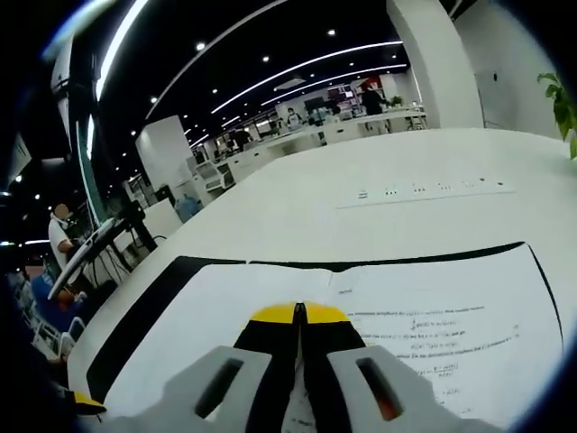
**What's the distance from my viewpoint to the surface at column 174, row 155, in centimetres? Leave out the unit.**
373.5

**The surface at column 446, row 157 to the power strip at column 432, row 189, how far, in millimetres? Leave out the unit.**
175

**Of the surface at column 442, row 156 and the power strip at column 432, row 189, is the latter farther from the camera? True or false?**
False.

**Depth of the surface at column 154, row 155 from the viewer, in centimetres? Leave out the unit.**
337.9

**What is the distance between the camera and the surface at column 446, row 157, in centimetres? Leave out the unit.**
29.2

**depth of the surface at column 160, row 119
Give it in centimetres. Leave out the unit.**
347.6

